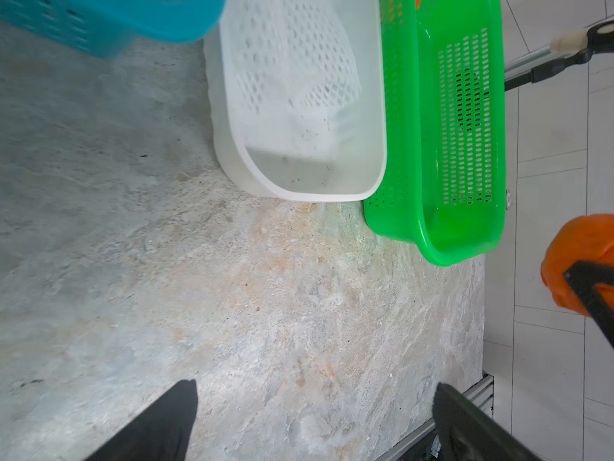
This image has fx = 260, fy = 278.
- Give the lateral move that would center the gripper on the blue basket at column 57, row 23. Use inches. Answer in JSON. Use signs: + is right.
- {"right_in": -5.1}
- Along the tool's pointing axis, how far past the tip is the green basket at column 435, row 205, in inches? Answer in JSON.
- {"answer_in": 14.3}
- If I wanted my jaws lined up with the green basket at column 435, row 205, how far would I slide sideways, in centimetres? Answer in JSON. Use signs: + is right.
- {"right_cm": 20.4}
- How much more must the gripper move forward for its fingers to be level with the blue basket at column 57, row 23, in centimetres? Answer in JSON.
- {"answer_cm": 9.7}
